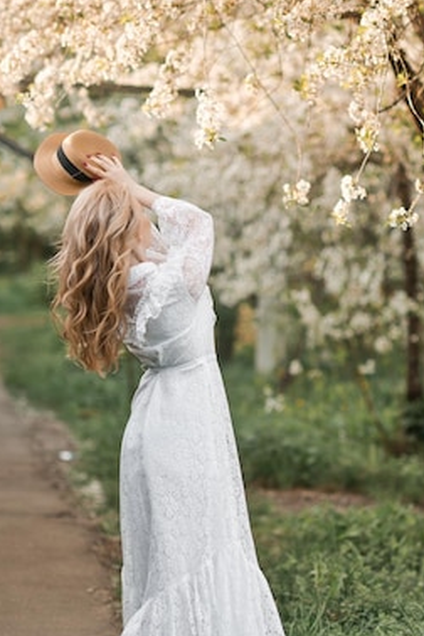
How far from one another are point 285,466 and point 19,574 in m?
3.74

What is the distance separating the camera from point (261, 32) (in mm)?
8723

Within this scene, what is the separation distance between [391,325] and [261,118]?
104 inches

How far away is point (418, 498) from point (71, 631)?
4.46 meters

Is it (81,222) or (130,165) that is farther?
(130,165)

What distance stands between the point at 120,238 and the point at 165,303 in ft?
0.85

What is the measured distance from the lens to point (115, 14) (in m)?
7.09

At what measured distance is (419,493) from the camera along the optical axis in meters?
11.0

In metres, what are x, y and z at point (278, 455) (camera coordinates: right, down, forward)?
(0.52, 1.06, 11.78)

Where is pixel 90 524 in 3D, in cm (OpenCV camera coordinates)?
(-80, 136, 999)

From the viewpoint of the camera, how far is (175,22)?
8.23 m

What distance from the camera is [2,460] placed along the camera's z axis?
12.9 metres

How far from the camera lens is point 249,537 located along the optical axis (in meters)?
5.17

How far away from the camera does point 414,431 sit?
12.7m

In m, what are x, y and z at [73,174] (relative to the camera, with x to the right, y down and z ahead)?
(-0.47, -0.48, 5.13)

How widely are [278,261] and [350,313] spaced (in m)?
1.05

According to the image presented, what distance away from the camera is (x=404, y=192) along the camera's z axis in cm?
1133

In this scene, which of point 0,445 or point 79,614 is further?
point 0,445

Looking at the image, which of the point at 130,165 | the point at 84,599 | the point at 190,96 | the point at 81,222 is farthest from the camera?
the point at 130,165

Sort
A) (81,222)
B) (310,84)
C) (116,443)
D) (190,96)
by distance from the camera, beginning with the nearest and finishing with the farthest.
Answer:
(81,222)
(310,84)
(190,96)
(116,443)

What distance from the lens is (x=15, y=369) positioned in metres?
20.2

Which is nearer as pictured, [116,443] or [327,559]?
[327,559]

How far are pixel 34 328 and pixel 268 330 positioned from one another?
9.17m
